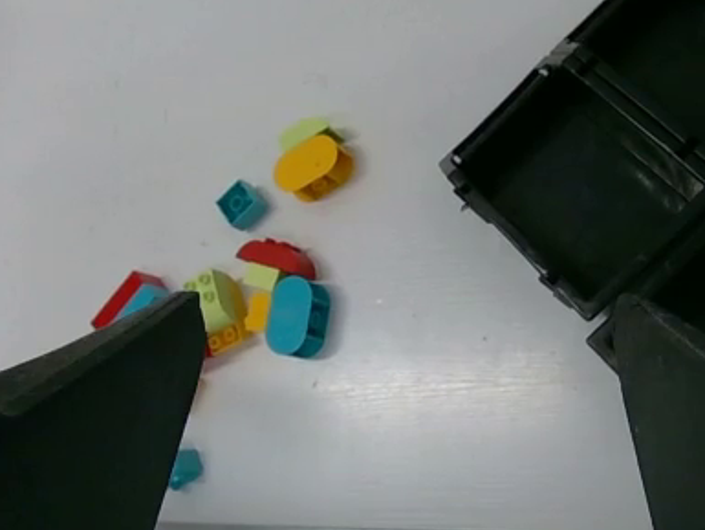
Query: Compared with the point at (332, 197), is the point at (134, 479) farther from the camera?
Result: no
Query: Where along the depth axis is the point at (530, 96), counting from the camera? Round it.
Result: Somewhere near 52 cm.
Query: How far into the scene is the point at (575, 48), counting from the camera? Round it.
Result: Roughly 48 cm.
